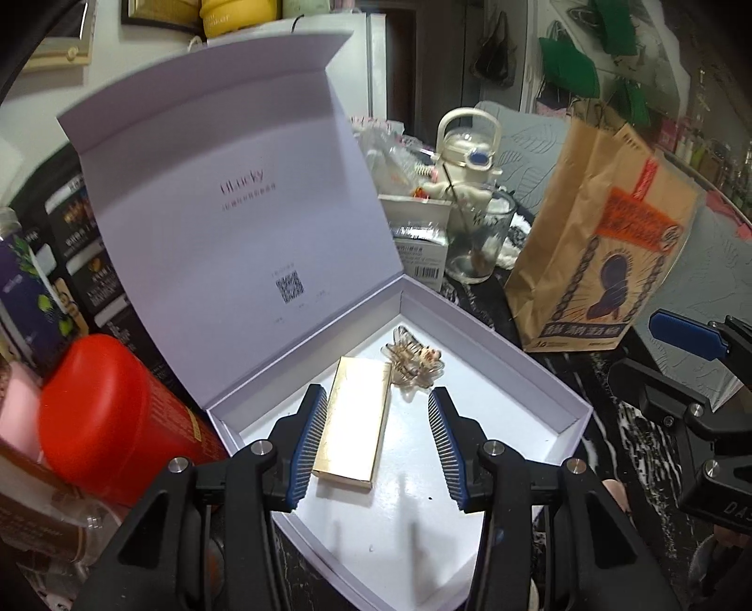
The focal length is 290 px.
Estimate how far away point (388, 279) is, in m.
0.27
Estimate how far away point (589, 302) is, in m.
0.23
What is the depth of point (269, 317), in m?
0.21
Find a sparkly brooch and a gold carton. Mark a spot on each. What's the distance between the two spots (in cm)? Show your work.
Sparkly brooch: at (419, 364), depth ~ 24.5 cm
Gold carton: at (351, 440), depth ~ 19.2 cm
Gap across the image ~ 7.2 cm
Depth gap = 24.5 - 19.2 = 5.3 cm
Straight-line distance = sqrt(gap across the image**2 + depth gap**2) = sqrt(7.2**2 + 5.3**2) = 8.9 cm
